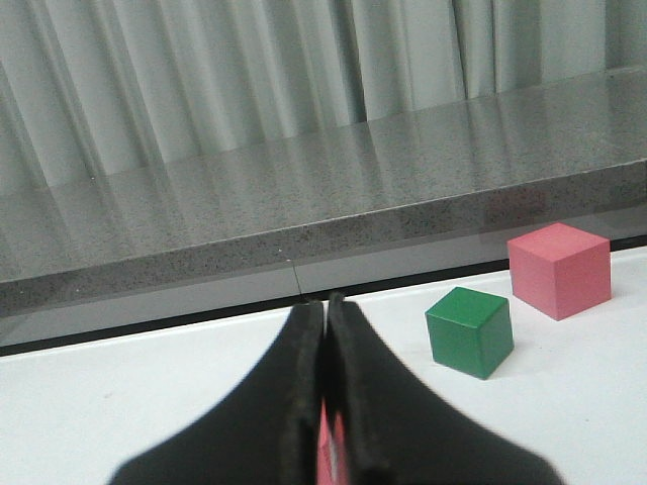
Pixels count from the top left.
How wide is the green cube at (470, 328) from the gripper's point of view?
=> About 74mm across.
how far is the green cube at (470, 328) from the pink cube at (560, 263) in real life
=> About 111mm.
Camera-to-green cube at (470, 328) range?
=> 385mm or so.
